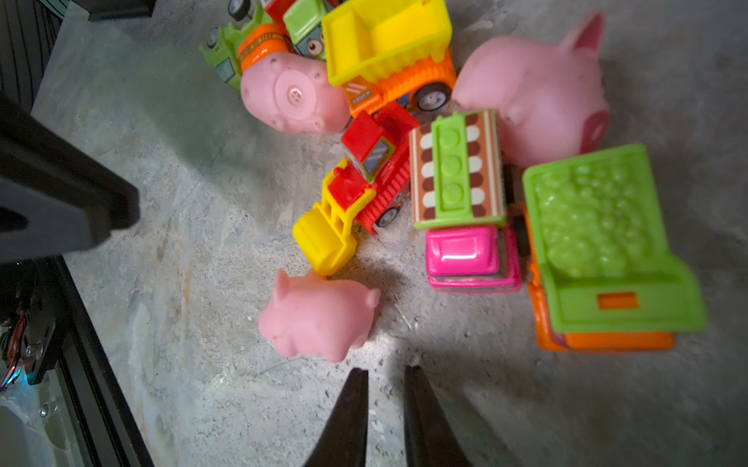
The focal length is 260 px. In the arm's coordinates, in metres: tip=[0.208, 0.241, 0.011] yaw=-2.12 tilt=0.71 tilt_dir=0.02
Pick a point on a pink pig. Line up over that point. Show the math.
Pink pig: pixel (318, 320)
Spot straight below the gripper: (392, 370)
Gap right in the image ≈ -0.018 m
Gap up in the image ≈ 0.021 m
Image right, in the arm's axes = (cos(yaw), sin(yaw)) = (cos(-2.12), sin(-2.12)) = (-0.522, -0.853)
Image up, in the arm's axes = (-sin(yaw), cos(yaw)) = (0.853, -0.522)
Move = gap right × image right + gap up × image up = -0.018 × (-0.522, -0.853) + 0.021 × (0.853, -0.522) = (0.027, 0.004) m
Target = tip + move = (0.208, 0.241) + (0.027, 0.004) = (0.235, 0.245) m
Distance to move = √(0.027² + 0.004²) = 0.027 m
Lined up before the move (within 0.02 m)? 0.027 ≥ 0.02, so no
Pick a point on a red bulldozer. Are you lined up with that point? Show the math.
Red bulldozer: pixel (373, 178)
Spot straight below the gripper: (392, 370)
Gap right in the image ≈ 0.003 m
Gap up in the image ≈ 0.066 m
Image right, in the arm's axes = (cos(yaw), sin(yaw)) = (cos(-2.12), sin(-2.12)) = (-0.522, -0.853)
Image up, in the arm's axes = (-sin(yaw), cos(yaw)) = (0.853, -0.522)
Move = gap right × image right + gap up × image up = 0.003 × (-0.522, -0.853) + 0.066 × (0.853, -0.522) = (0.055, -0.037) m
Target = tip + move = (0.208, 0.241) + (0.055, -0.037) = (0.263, 0.204) m
Distance to move = √(0.055² + (-0.037)²) = 0.066 m
Lined up (within 0.02 m)? 0.066 ≥ 0.02, so no
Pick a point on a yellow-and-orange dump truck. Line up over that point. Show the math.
Yellow-and-orange dump truck: pixel (388, 53)
Spot straight below the gripper: (392, 370)
Gap right in the image ≈ 0.011 m
Gap up in the image ≈ 0.102 m
Image right, in the arm's axes = (cos(yaw), sin(yaw)) = (cos(-2.12), sin(-2.12)) = (-0.522, -0.853)
Image up, in the arm's axes = (-sin(yaw), cos(yaw)) = (0.853, -0.522)
Move = gap right × image right + gap up × image up = 0.011 × (-0.522, -0.853) + 0.102 × (0.853, -0.522) = (0.081, -0.063) m
Target = tip + move = (0.208, 0.241) + (0.081, -0.063) = (0.289, 0.178) m
Distance to move = √(0.081² + (-0.063)²) = 0.103 m
Lined up before the move (within 0.02 m)? 0.103 ≥ 0.02, so no
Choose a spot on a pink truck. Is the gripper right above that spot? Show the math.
Pink truck: pixel (466, 250)
Spot straight below the gripper: (392, 370)
Gap right in the image ≈ 0.034 m
Gap up in the image ≈ 0.043 m
Image right, in the arm's axes = (cos(yaw), sin(yaw)) = (cos(-2.12), sin(-2.12)) = (-0.522, -0.853)
Image up, in the arm's axes = (-sin(yaw), cos(yaw)) = (0.853, -0.522)
Move = gap right × image right + gap up × image up = 0.034 × (-0.522, -0.853) + 0.043 × (0.853, -0.522) = (0.019, -0.051) m
Target = tip + move = (0.208, 0.241) + (0.019, -0.051) = (0.227, 0.190) m
Distance to move = √(0.019² + (-0.051)²) = 0.054 m
Lined up (within 0.02 m)? 0.054 ≥ 0.02, so no
